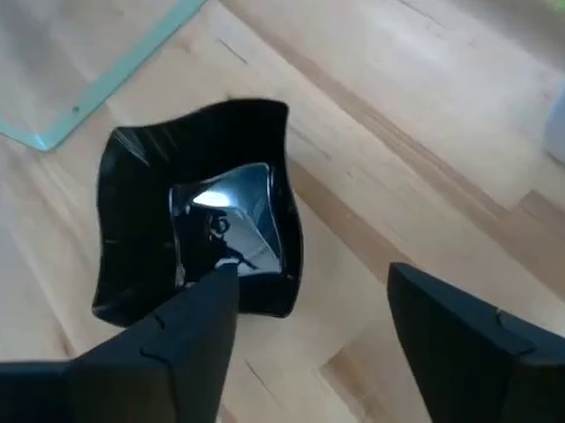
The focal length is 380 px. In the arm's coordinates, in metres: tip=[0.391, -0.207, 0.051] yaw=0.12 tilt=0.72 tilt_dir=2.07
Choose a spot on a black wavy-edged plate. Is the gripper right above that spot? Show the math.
Black wavy-edged plate: pixel (198, 240)
Where the gripper would land: (349, 292)
Offset right in the image ≈ -0.059 m
Offset up in the image ≈ 0.021 m
Image right, in the arm's axes = (cos(yaw), sin(yaw)) = (cos(0.12), sin(0.12)) = (0.993, 0.120)
Image up, in the arm's axes = (-sin(yaw), cos(yaw)) = (-0.120, 0.993)
Move = offset right · image right + offset up · image up = -0.059 · (0.993, 0.120) + 0.021 · (-0.120, 0.993) = (-0.061, 0.014) m
Goal = tip + move = (0.391, -0.207) + (-0.061, 0.014) = (0.330, -0.193) m
Distance to move = √((-0.061)² + 0.014²) = 0.063 m
Lined up (within 0.02 m)? 0.063 ≥ 0.02, so no
